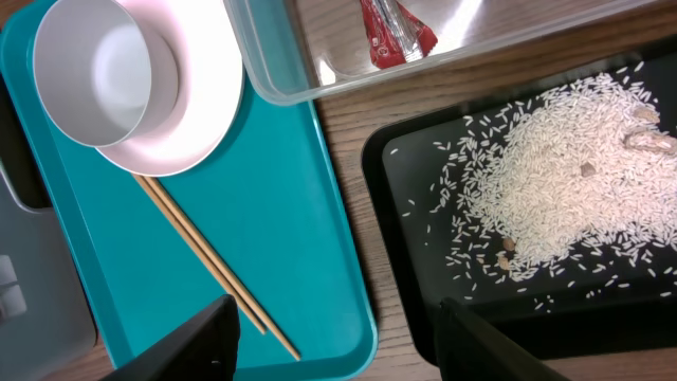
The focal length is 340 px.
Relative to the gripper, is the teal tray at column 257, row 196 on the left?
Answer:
Yes.
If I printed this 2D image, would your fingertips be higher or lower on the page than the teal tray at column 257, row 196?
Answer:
Lower.
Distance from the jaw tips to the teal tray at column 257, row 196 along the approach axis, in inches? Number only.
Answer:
8.2
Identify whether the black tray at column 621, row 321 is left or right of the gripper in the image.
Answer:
right
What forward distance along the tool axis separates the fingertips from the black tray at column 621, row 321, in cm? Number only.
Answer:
11.8
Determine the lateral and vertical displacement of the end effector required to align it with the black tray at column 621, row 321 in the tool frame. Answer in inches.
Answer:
8.3 right / 4.8 down
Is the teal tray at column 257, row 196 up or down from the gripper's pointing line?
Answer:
down
